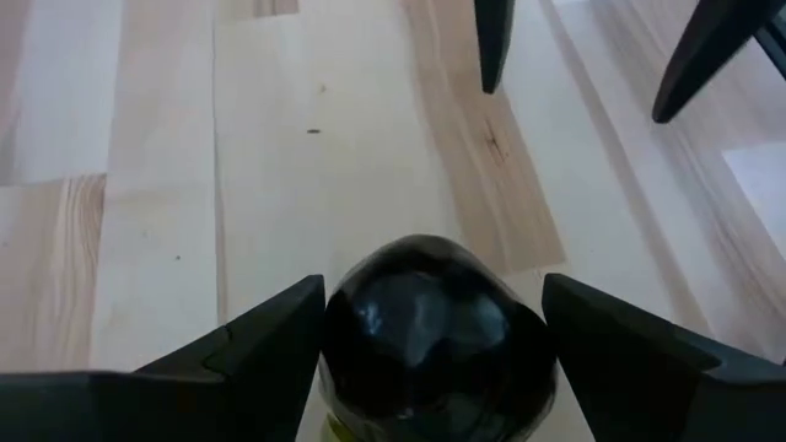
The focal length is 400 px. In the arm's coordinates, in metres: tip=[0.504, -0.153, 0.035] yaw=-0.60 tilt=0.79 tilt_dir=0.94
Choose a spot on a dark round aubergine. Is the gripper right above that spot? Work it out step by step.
Dark round aubergine: at (430, 338)
Going straight down, the gripper lands at: (433, 294)
Offset right in the picture ≈ -0.003 m
Offset up in the picture ≈ -0.014 m
Picture right, in the arm's axes = (cos(yaw), sin(yaw)) = (cos(-0.60), sin(-0.60)) = (0.825, -0.565)
Picture up, in the arm's axes = (-sin(yaw), cos(yaw)) = (0.565, 0.825)
Move = offset right · picture right + offset up · picture up = -0.003 · (0.825, -0.565) + (-0.014) · (0.565, 0.825) = (-0.010, -0.010) m
New position = tip + move = (0.504, -0.153) + (-0.010, -0.010) = (0.494, -0.163) m
Length of the move = √((-0.010)² + (-0.010)²) = 0.014 m
Lined up (within 0.02 m)? 0.014 < 0.02, so yes
